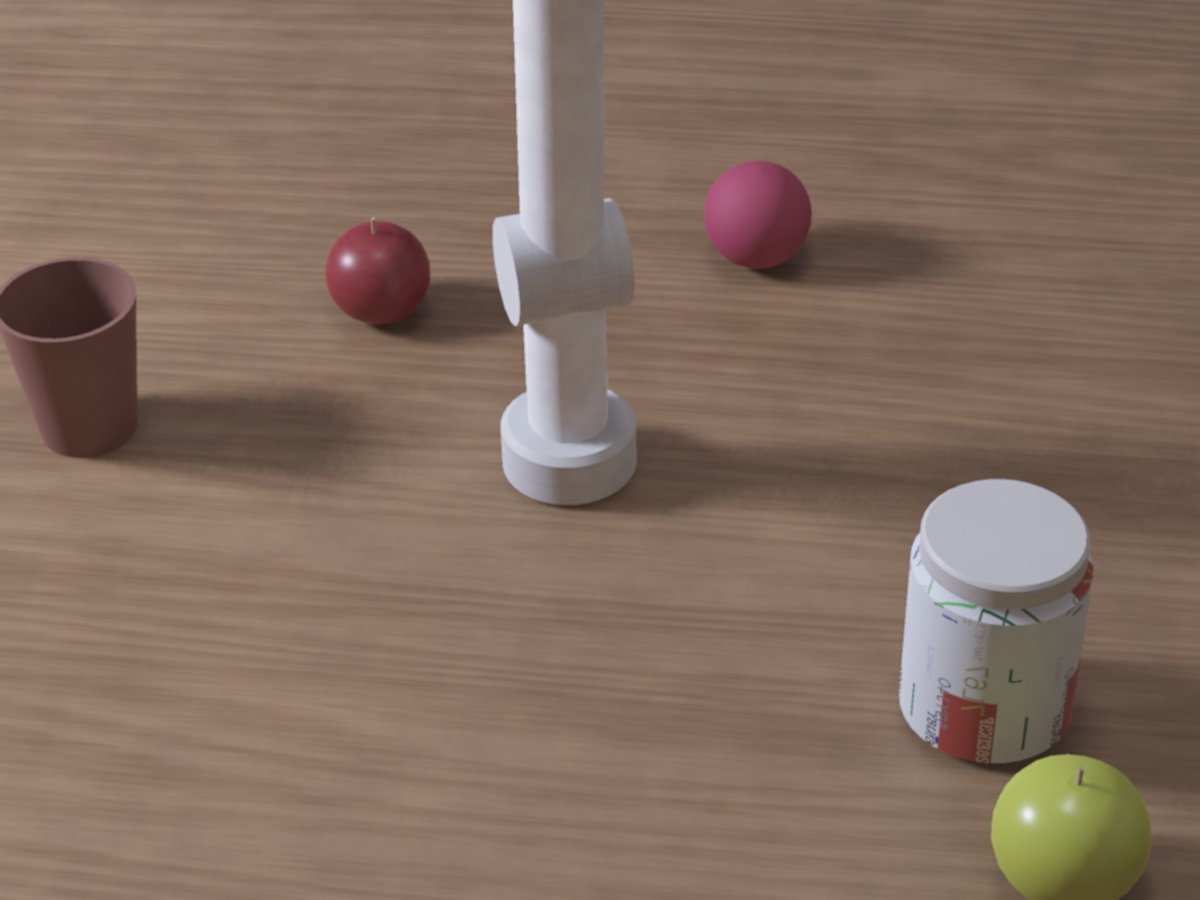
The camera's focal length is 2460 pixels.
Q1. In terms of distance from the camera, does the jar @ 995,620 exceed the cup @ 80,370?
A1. no

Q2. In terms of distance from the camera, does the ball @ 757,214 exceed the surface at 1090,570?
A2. yes

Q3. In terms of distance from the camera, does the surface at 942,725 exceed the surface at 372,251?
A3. no

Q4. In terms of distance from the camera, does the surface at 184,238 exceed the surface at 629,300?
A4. yes

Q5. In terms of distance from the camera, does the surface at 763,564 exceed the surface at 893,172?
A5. no

